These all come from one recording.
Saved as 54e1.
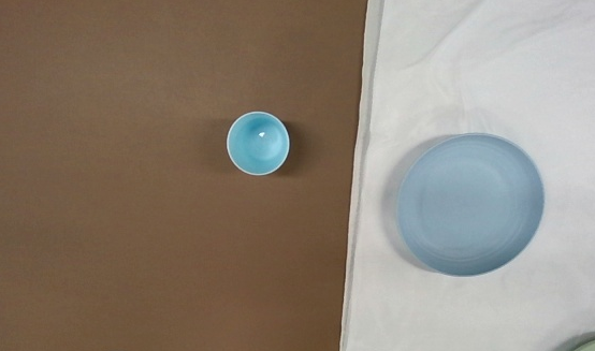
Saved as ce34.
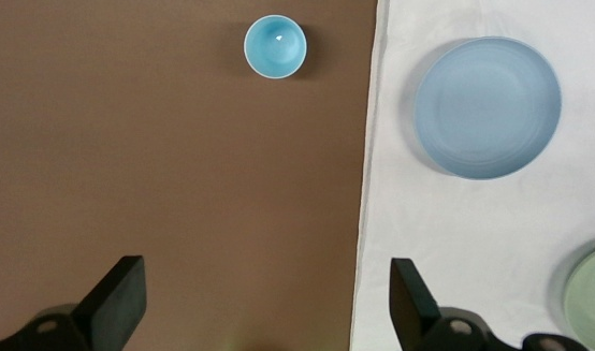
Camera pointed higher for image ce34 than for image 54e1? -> no
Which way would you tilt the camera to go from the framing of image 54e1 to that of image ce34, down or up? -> down
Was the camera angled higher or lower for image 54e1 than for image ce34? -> higher
